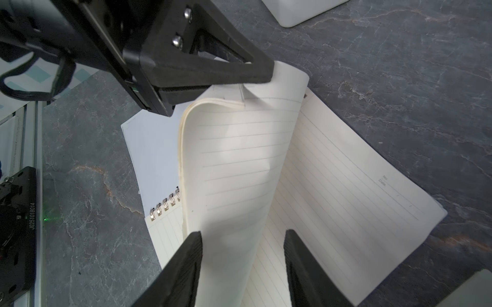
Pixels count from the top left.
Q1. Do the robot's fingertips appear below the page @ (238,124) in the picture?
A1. yes

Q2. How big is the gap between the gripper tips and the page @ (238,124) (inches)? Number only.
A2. 3

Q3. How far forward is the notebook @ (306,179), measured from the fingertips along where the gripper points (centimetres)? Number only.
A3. 11

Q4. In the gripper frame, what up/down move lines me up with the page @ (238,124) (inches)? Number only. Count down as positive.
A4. -2

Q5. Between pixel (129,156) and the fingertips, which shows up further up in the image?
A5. pixel (129,156)

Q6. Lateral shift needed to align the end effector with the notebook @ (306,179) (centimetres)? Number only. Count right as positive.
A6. +8

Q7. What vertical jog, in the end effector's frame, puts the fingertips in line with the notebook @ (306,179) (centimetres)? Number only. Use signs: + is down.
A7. +3

